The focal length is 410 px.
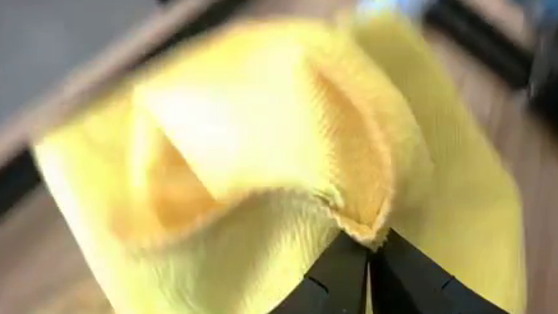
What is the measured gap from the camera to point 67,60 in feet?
4.291

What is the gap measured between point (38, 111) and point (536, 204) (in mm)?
460

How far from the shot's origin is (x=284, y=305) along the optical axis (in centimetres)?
6.4

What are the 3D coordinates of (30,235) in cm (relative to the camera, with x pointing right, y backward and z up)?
(-14.3, -25.7, -4.6)

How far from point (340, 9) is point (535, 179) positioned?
11.59 inches

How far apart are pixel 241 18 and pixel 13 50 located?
1131 mm

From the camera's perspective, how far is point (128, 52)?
32.7cm

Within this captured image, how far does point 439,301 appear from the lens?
2.44 inches

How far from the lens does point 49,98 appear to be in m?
0.294

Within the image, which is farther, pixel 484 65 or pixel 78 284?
pixel 484 65

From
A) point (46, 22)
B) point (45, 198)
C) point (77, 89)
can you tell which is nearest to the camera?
point (45, 198)

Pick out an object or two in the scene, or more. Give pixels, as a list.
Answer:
- yellow towel (240, 158)

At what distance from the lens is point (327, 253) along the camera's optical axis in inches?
3.31

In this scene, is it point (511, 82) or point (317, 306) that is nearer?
point (317, 306)

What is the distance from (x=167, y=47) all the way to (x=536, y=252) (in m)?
0.395

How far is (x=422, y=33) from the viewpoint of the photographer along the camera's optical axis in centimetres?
49.7

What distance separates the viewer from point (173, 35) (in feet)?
1.158

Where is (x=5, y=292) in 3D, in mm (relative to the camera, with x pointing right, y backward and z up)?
(-147, -240, -74)
